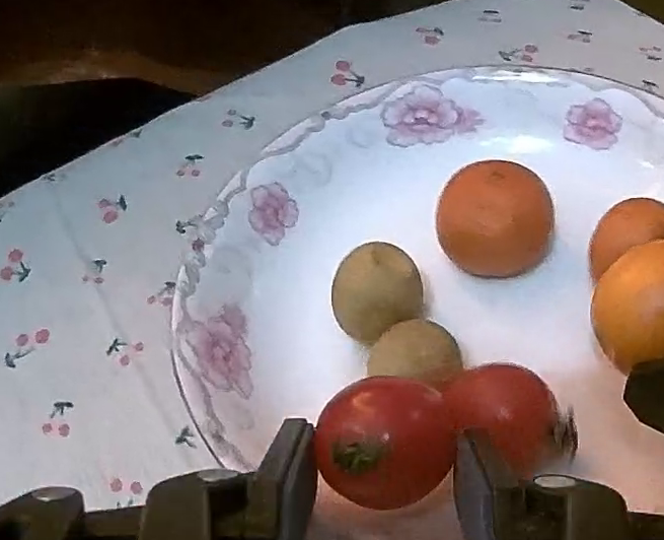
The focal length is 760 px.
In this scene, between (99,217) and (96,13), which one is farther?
(96,13)

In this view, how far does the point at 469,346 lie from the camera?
0.209 m

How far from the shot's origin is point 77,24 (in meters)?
0.327

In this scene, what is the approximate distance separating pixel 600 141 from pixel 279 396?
0.443 feet

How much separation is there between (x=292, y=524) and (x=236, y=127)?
0.215m

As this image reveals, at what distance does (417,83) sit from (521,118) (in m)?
0.038

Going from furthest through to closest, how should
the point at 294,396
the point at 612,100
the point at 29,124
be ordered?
the point at 29,124 > the point at 612,100 > the point at 294,396

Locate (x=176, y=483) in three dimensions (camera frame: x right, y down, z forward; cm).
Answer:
(-2.3, 3.1, 10.4)

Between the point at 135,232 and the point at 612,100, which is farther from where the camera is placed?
the point at 135,232

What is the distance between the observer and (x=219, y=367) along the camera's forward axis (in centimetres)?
19.4

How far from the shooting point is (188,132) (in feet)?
1.004

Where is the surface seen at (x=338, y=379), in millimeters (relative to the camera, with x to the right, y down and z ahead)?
(2, 30, 206)

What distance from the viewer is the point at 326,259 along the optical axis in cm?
23.5

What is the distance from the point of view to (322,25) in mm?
389

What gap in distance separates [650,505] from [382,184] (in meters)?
0.134

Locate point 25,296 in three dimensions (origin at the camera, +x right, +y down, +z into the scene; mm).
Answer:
(-112, 10, 261)

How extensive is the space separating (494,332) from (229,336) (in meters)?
0.074

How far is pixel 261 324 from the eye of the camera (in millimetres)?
215

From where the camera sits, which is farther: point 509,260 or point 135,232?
point 135,232

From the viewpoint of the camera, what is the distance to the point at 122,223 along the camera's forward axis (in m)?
0.278

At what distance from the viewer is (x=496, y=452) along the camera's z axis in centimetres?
13.3

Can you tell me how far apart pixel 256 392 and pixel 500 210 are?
0.084 metres

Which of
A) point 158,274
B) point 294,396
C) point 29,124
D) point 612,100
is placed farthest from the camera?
point 29,124
